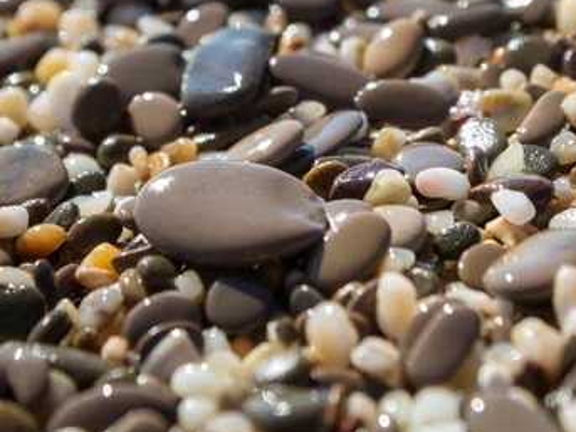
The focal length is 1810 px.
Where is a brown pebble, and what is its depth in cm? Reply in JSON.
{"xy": [348, 252], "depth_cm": 27.1}
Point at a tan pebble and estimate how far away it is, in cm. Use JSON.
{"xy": [395, 303], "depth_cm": 26.2}
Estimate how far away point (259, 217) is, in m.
0.27
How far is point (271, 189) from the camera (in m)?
0.28
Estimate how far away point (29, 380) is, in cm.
25.9
